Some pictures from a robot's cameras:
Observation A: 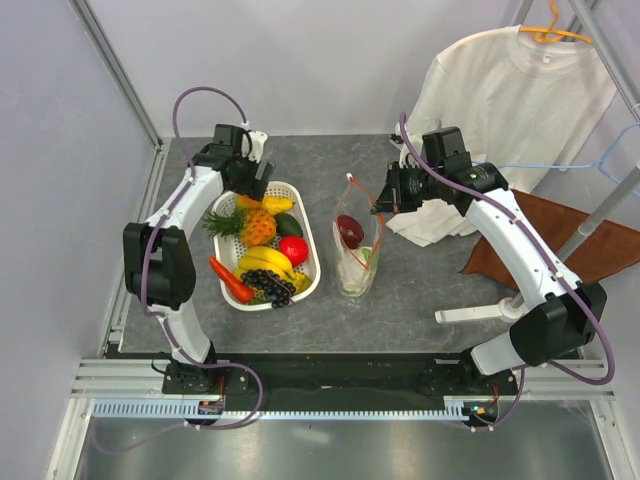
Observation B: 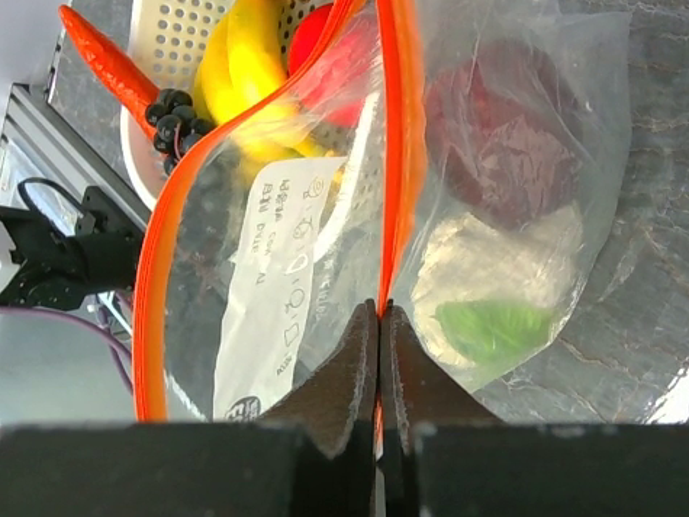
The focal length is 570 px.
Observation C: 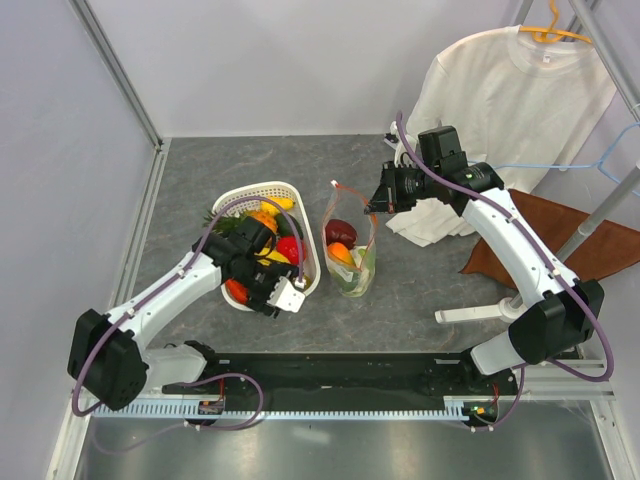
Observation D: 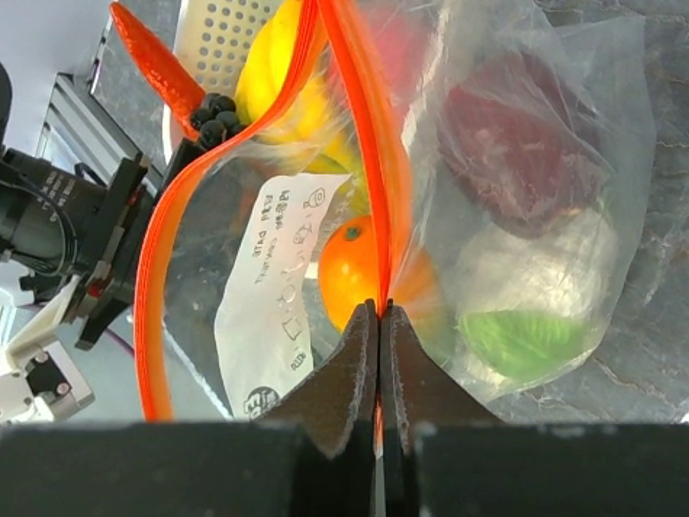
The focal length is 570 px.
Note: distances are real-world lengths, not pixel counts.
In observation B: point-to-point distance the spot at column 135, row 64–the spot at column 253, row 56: 12.9 cm.
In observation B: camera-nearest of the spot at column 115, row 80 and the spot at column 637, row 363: The spot at column 637, row 363.
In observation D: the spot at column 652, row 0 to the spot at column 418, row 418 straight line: 33.8 cm.
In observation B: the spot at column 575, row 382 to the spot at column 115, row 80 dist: 39.2 cm.
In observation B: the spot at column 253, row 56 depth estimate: 37.8 cm.
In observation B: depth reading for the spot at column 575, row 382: 36.1 cm.
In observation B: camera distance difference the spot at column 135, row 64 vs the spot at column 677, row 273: 13.6 cm.
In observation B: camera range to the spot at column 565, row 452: 3.2 cm.
